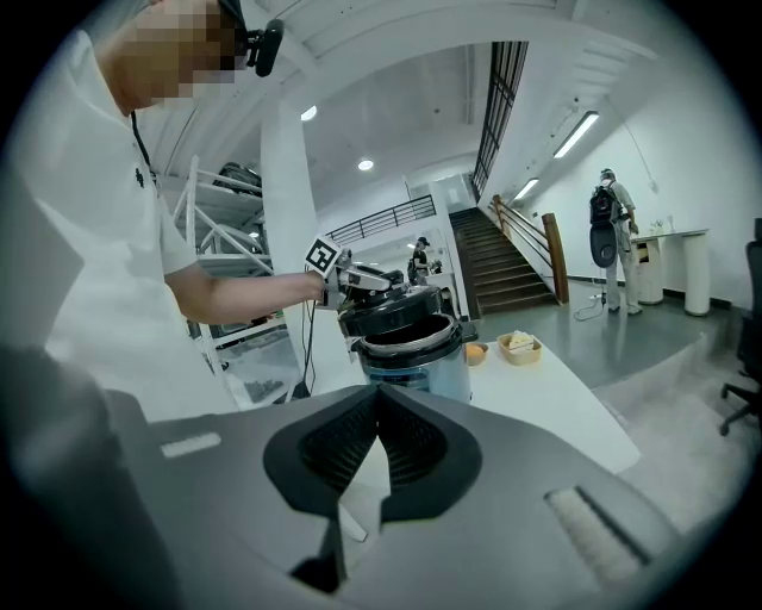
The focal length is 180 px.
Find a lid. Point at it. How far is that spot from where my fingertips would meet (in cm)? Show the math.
Where the fingertips would meet: at (371, 383), depth: about 10.7 cm
Lid: at (395, 310), depth: about 29.4 cm
Forward = object depth - fingertip depth = 29.4 - 10.7 = 18.7 cm
Right of the fingertips: about 2.9 cm
Down from the fingertips: about -3.4 cm
Straight-line distance = sqrt(forward^2 + right^2 + down^2) = sqrt(18.7^2 + 2.9^2 + (-3.4)^2) = 19.2 cm
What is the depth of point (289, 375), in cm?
106.3
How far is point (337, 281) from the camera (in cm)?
36.7
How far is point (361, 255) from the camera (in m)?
7.48
